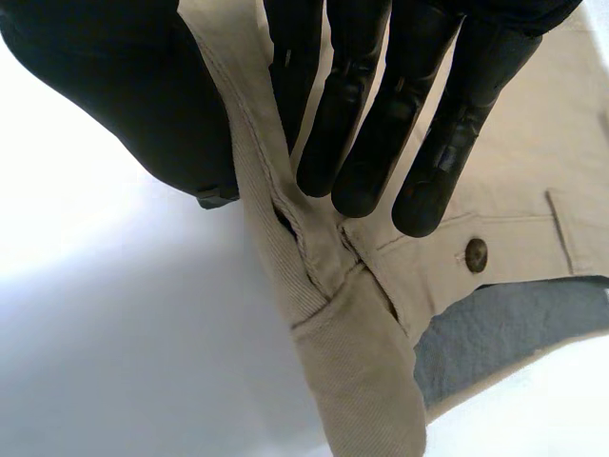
(1) i need the depth for the spot at (x=256, y=431)
Solution: 0.149 m
(2) From the camera's point of view, is the spot at (x=165, y=393) more than 0.068 m away? (yes/no)
Solution: Yes
(3) Checking: how far is the spot at (x=183, y=359) from the spot at (x=72, y=422)?
Solution: 0.042 m
